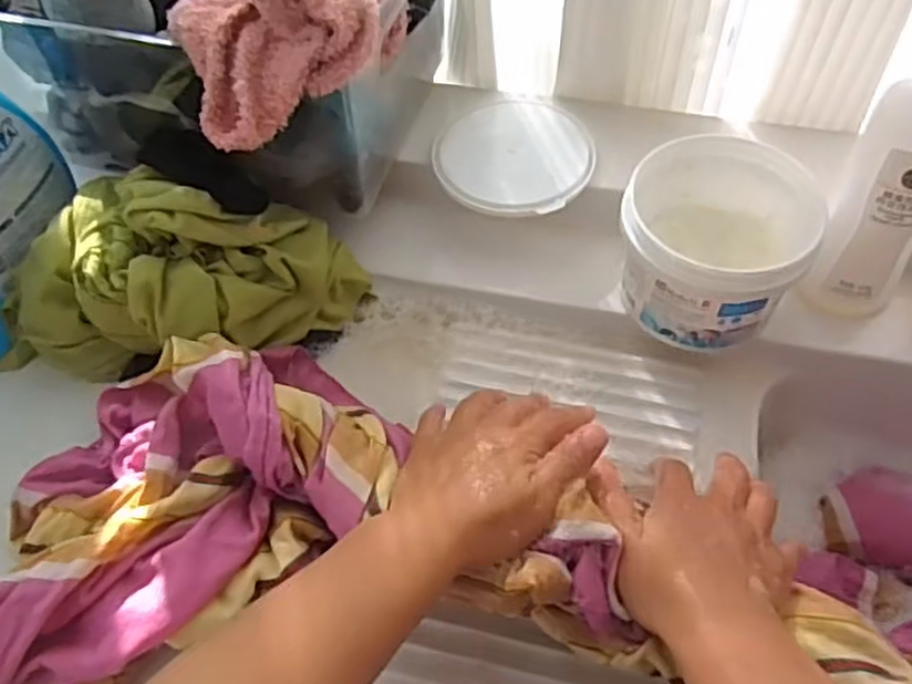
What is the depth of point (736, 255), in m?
0.53
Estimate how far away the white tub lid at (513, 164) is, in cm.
65.5
